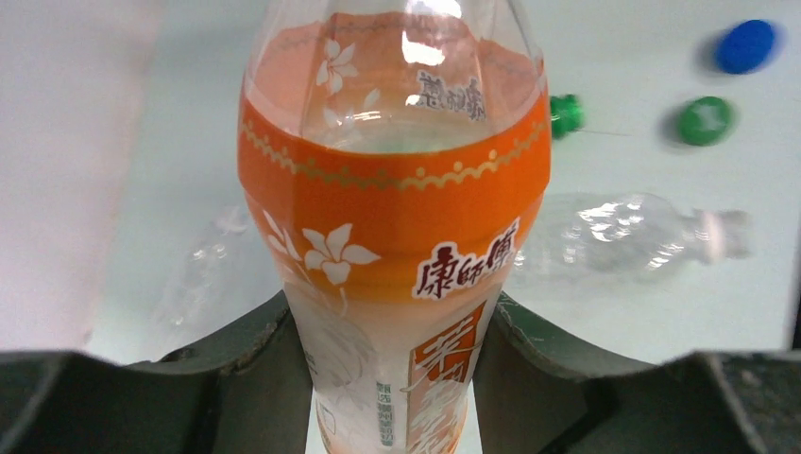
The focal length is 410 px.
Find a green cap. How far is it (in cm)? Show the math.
Pixel: (707, 113)
Edge pixels: (705, 97), (705, 145)
Apparent size = 145 - 97 = 48 px
Actual size: about 3.0 cm
Depth = focal length * actual size / apparent size = 410 * 3.0 / 48 = 25.6 cm
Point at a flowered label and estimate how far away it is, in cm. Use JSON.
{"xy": [451, 271], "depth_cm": 6.9}
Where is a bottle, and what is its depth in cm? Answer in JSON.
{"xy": [607, 241], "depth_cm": 25.2}
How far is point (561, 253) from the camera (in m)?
0.288
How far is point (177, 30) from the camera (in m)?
0.548
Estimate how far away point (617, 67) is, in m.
0.292
